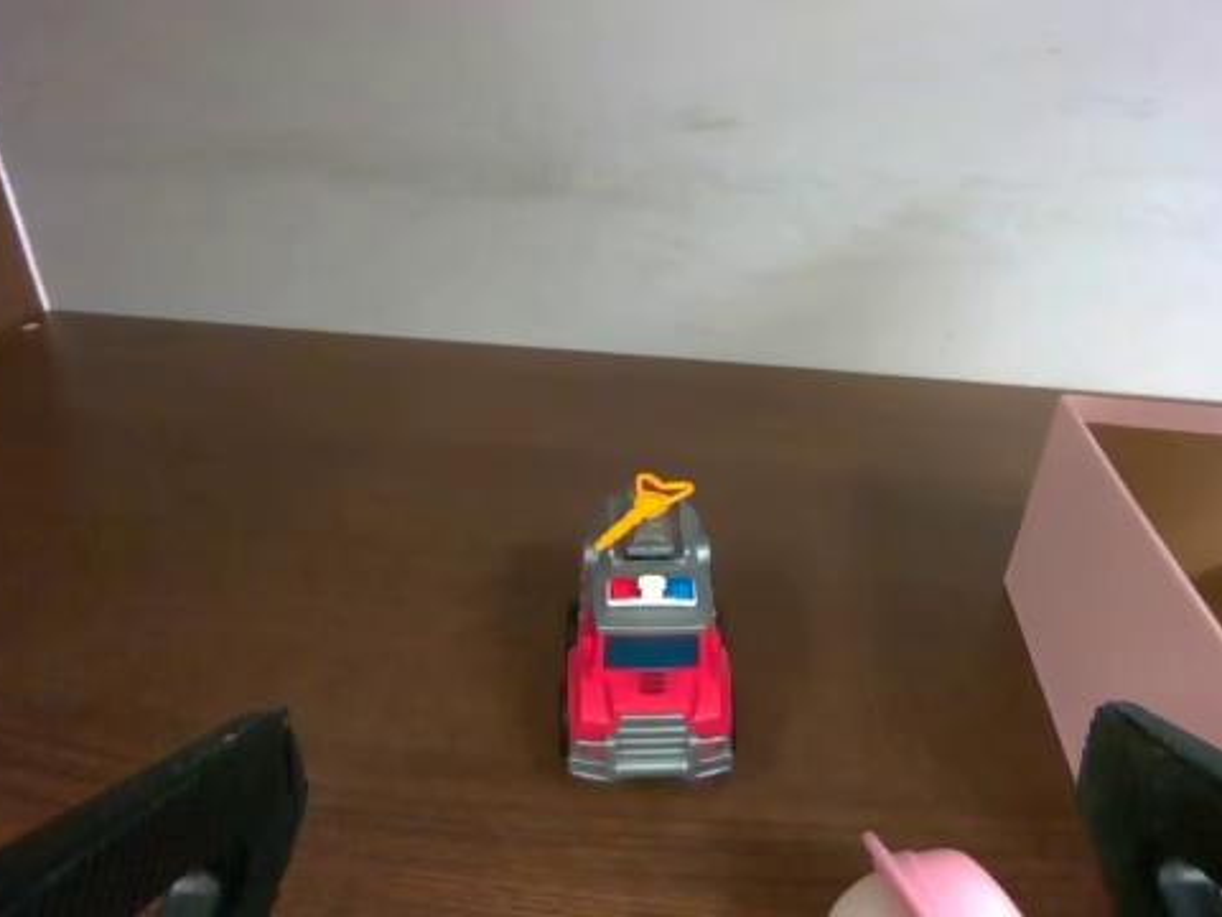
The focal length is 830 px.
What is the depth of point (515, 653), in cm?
34.9
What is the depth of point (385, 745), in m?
0.304
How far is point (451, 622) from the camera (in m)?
0.364
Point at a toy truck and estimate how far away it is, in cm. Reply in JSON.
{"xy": [647, 653], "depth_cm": 27.9}
